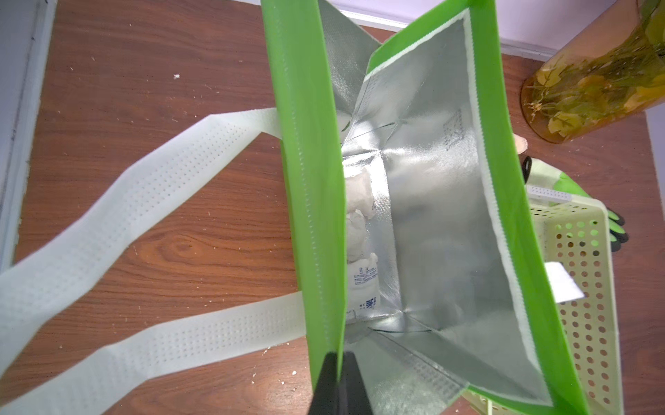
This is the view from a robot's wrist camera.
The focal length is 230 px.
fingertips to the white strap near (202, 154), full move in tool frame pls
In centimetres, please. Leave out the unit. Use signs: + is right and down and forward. (-6.3, -6.5, 5.2)
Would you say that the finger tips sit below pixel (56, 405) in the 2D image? no
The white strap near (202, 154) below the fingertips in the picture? no
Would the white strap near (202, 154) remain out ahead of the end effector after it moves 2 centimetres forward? yes
